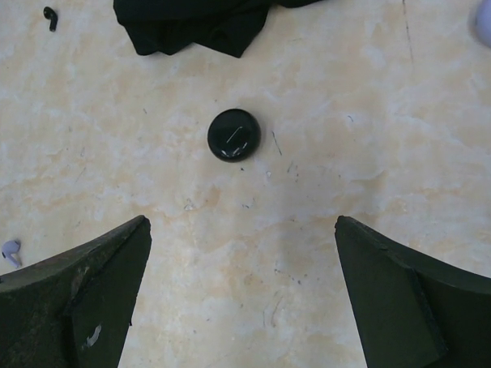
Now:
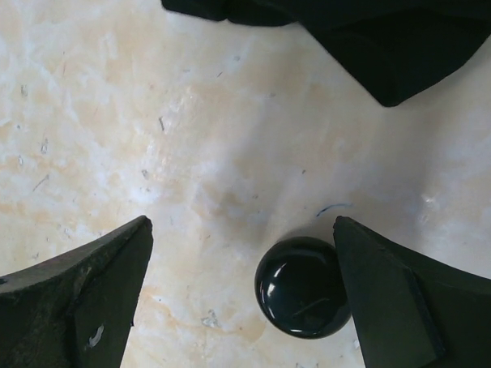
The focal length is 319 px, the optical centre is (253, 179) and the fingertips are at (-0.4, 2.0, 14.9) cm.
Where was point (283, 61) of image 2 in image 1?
[195, 60]
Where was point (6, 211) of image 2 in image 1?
[58, 204]
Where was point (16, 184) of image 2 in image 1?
[65, 183]
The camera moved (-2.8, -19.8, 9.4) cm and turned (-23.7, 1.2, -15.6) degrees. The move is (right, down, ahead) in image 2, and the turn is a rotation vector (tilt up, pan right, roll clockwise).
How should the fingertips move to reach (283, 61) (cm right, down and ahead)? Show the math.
Match in image 1: (195, 60)
Lens distortion: small
With the camera's turn undone = (195, 60) rotated by (23.7, -1.2, 15.6) degrees = (236, -148)
Parallax in y = -148 - 61 = -209 px
Pixels from centre = -148 - 179 = -327 px
Depth = (focal length · move down - pixels from centre · move ahead) / parallax = (319 · (-19.8) - (-327) · 9.4) / (-209) = (-6316.2 - (-3073.8)) / (-209) = -3242.4 / (-209) = 15.5 cm
Right of the camera = (x - centre x) · depth / focal length = (283 - 253) · 15.5 / 319 = 1.5 cm
Down from the camera = (y - centre y) · depth / focal length = (61 - 179) · 15.5 / 319 = -5.7 cm
From the fingertips = (right, down, depth) - fingertips = (1.5, -5.7, 15.5) - (-0.4, 2.0, 14.9) = (1.9, -7.7, 0.6) cm
Between the fingers? no
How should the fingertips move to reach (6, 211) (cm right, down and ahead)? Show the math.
Match in image 1: (58, 204)
Lens distortion: small
With the camera's turn undone = (58, 204) rotated by (23.7, -1.2, 15.6) degrees = (49, 6)
Parallax in y = 6 - 211 = -205 px
Pixels from centre = 6 - 179 = -173 px
Depth = (focal length · move down - pixels from centre · move ahead) / parallax = (319 · (-19.8) - (-173) · 9.4) / (-205) = (-6316.2 - (-1626.2)) / (-205) = -4690 / (-205) = 22.9 cm
Right of the camera ≈ -18.1 cm
Down from the camera ≈ 2.4 cm
From the fingertips = (right, down, depth) - fingertips = (-18.1, 2.4, 22.9) - (-0.4, 2.0, 14.9) = (-17.7, 0.4, 8.0) cm
Between the fingers? no
